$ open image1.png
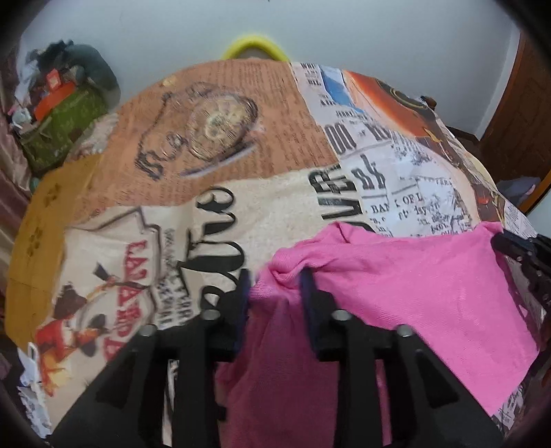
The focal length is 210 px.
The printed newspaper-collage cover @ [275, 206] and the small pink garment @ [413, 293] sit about 14 cm from each other.
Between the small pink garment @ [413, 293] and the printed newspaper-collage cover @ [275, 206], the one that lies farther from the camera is the printed newspaper-collage cover.
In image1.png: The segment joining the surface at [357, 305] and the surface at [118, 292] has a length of 24 cm.
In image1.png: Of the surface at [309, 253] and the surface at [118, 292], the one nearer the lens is the surface at [309, 253].
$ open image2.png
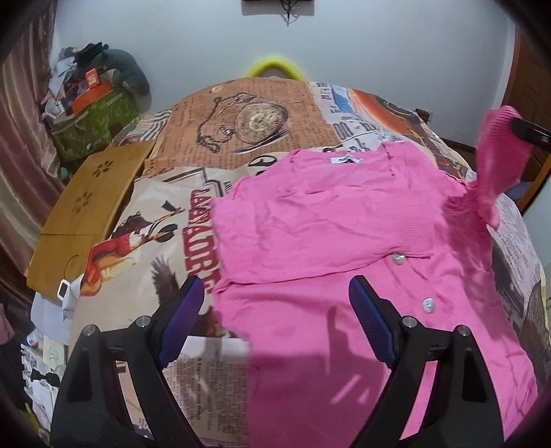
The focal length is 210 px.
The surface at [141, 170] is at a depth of 47 cm.
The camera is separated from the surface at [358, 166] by 29 cm.
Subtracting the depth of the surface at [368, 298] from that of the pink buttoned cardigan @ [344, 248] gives 11 cm.
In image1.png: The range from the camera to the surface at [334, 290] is 11 cm.
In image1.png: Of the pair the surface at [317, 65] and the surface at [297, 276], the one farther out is the surface at [317, 65].
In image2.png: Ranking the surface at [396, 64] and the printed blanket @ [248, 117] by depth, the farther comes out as the surface at [396, 64].
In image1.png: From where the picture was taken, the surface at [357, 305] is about 10 cm away.
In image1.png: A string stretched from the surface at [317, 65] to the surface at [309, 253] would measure 48 cm.
